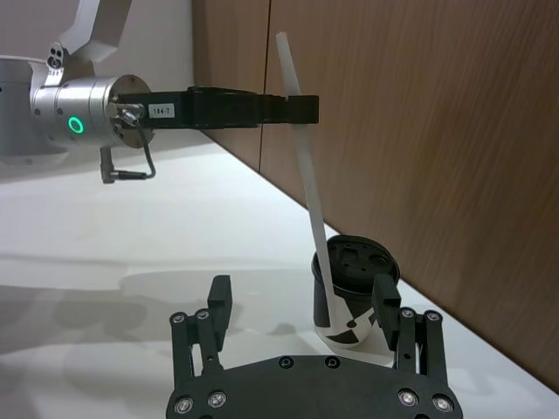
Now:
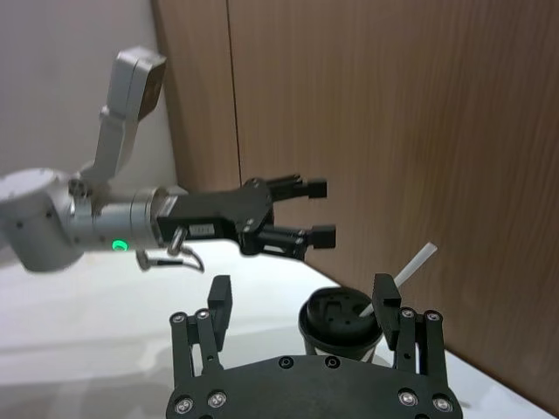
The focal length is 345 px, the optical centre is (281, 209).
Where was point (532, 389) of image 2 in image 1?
[532, 362]
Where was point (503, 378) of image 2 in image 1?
[504, 349]
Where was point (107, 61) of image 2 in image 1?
out of view
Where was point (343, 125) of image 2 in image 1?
[385, 72]
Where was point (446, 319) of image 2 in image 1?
[457, 286]
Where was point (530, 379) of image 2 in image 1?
[533, 352]
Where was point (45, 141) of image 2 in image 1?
hidden
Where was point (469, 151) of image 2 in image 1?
[522, 111]
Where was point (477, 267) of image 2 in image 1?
[502, 236]
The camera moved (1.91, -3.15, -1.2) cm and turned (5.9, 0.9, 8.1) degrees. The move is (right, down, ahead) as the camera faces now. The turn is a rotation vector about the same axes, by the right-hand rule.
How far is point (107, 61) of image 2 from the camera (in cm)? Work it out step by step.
Match in image 1: out of view, so can't triangulate
Depth by eye ≈ 81.3 cm
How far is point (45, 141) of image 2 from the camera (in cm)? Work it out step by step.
Match in image 1: hidden, so can't triangulate
Depth by eye ≈ 80.4 cm
